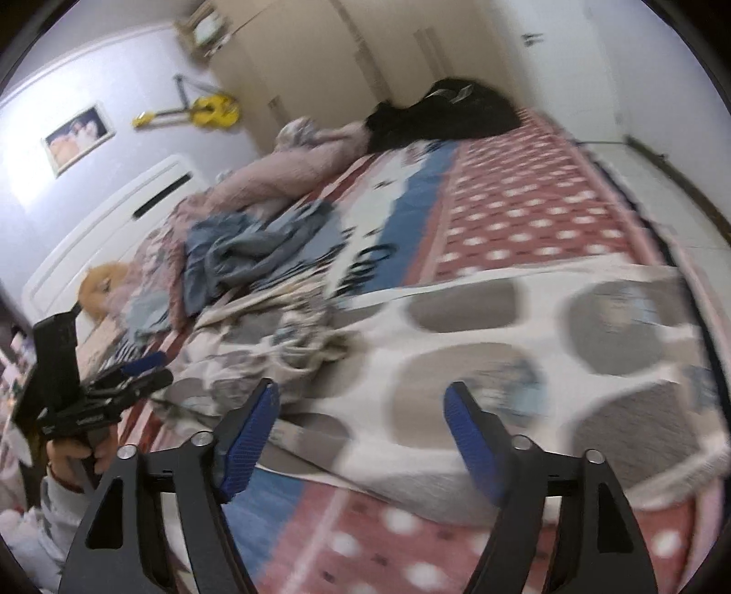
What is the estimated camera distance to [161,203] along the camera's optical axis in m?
1.356

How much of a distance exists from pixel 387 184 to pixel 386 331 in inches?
18.32

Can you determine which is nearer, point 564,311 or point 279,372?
point 564,311

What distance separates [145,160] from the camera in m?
1.295

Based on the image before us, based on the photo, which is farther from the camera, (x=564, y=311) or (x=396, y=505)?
(x=564, y=311)

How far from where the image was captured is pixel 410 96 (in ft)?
4.708

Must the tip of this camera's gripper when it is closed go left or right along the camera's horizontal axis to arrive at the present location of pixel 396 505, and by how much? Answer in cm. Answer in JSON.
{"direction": "right", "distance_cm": 2.3}

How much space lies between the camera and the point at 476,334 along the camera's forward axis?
205 mm

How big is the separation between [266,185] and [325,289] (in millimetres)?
640

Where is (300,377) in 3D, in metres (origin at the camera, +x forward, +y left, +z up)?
(0.229, 0.049, -0.056)

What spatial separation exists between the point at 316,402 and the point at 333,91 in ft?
6.883

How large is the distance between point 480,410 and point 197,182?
2.092 meters

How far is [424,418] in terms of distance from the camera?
0.175 m

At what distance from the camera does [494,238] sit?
0.974 ft

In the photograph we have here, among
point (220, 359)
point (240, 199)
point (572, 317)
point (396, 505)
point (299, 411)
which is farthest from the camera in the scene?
point (240, 199)

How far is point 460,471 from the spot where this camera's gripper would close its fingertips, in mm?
82

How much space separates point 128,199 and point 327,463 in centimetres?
185.0

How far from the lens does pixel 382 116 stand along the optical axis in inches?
35.06

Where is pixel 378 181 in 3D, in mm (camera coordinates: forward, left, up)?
(641, -49, 318)

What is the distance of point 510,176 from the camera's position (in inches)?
15.48

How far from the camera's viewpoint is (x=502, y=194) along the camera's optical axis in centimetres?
35.9

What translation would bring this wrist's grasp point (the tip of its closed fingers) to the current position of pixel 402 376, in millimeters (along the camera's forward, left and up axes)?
(82, -32, -14)

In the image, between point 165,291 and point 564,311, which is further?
point 165,291

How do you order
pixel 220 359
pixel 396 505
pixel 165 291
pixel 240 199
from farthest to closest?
pixel 240 199, pixel 165 291, pixel 220 359, pixel 396 505

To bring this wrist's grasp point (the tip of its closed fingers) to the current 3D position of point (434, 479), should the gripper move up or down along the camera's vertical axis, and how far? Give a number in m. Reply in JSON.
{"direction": "down", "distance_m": 0.063}

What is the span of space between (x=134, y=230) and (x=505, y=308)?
5.937ft

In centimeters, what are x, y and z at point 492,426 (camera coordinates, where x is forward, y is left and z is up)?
(7.8, -4.3, -3.7)
